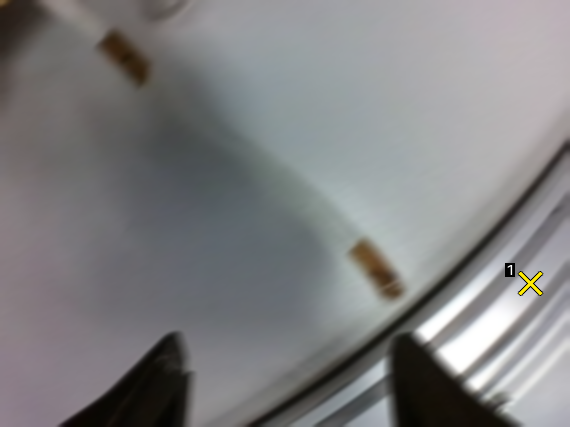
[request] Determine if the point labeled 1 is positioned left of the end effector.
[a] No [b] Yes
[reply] [a] No
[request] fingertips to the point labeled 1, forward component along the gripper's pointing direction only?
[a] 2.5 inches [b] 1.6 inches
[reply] [b] 1.6 inches
